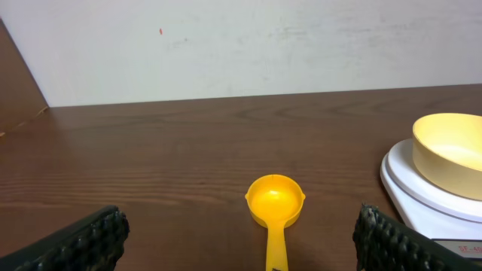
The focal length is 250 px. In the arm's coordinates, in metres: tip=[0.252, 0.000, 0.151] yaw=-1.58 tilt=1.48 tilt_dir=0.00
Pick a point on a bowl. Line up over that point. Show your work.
Bowl: at (447, 132)
Going straight down, the gripper lands: below the image
Gap right in the image ≈ 0.250 m
Gap up in the image ≈ 0.198 m
Image right, in the arm's axes = (cos(yaw), sin(yaw)) = (cos(-1.58), sin(-1.58)) = (-0.009, -1.000)
Image up, in the arm's axes = (-sin(yaw), cos(yaw)) = (1.000, -0.009)
Move = gap right × image right + gap up × image up = 0.250 × (-0.009, -1.000) + 0.198 × (1.000, -0.009) = (0.196, -0.252) m
Goal = tip + move = (0.252, 0.000) + (0.196, -0.252) = (0.448, -0.252) m
Length of the move = √(0.196² + (-0.252)²) = 0.319 m
Lined up before moving (within 0.02 m)? 0.319 ≥ 0.02, so no
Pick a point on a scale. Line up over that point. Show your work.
Scale: at (442, 214)
Going straight down, the gripper lands: below the image
Gap right in the image ≈ 0.199 m
Gap up in the image ≈ 0.110 m
Image right, in the arm's axes = (cos(yaw), sin(yaw)) = (cos(-1.58), sin(-1.58)) = (-0.009, -1.000)
Image up, in the arm's axes = (-sin(yaw), cos(yaw)) = (1.000, -0.009)
Move = gap right × image right + gap up × image up = 0.199 × (-0.009, -1.000) + 0.110 × (1.000, -0.009) = (0.108, -0.200) m
Goal = tip + move = (0.252, 0.000) + (0.108, -0.200) = (0.360, -0.200) m
Length of the move = √(0.108² + (-0.200)²) = 0.227 m
Lined up before moving (within 0.02 m)? 0.227 ≥ 0.02, so no
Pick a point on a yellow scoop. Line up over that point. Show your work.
Yellow scoop: at (275, 196)
Going straight down, the gripper lands: below the image
Gap right in the image ≈ 0.031 m
Gap up in the image ≈ 0.162 m
Image right, in the arm's axes = (cos(yaw), sin(yaw)) = (cos(-1.58), sin(-1.58)) = (-0.009, -1.000)
Image up, in the arm's axes = (-sin(yaw), cos(yaw)) = (1.000, -0.009)
Move = gap right × image right + gap up × image up = 0.031 × (-0.009, -1.000) + 0.162 × (1.000, -0.009) = (0.162, -0.032) m
Goal = tip + move = (0.252, 0.000) + (0.162, -0.032) = (0.414, -0.032) m
Length of the move = √(0.162² + (-0.032)²) = 0.165 m
Lined up before moving (within 0.02 m)? 0.165 ≥ 0.02, so no
